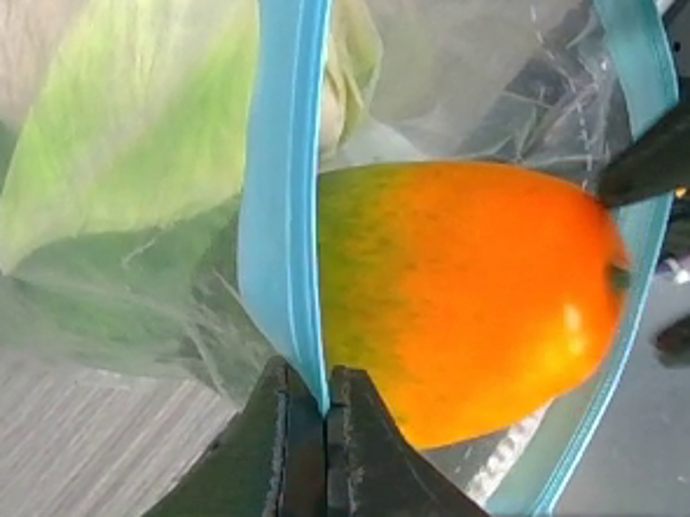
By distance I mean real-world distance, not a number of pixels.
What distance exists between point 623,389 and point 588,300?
0.421m

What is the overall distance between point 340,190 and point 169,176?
36mm

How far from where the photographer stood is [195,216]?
0.641 feet

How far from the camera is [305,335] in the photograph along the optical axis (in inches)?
4.81

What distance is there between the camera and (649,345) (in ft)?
1.912

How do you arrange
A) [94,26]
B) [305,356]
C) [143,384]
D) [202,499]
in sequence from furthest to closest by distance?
[143,384] > [94,26] > [305,356] > [202,499]

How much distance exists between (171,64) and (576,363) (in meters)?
0.100

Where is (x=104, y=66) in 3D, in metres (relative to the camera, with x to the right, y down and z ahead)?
(-0.046, -0.037, 0.177)

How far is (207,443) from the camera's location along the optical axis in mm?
411

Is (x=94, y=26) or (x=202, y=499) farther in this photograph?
(x=94, y=26)

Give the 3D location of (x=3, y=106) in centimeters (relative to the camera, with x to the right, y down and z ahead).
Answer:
(-6.9, -3.0, 18.4)

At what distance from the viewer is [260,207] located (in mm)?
126

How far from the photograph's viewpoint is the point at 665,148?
0.580 ft

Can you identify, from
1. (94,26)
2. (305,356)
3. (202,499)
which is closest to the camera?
(202,499)

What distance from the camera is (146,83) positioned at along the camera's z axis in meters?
0.179

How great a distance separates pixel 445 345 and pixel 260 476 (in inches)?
3.52

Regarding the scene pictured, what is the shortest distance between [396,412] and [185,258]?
0.056m

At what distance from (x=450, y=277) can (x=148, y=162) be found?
6.5cm

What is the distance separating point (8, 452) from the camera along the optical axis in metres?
0.359

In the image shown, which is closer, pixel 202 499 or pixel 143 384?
pixel 202 499

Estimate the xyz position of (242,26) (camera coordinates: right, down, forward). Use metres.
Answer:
(-0.021, -0.047, 0.186)

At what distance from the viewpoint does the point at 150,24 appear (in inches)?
7.05
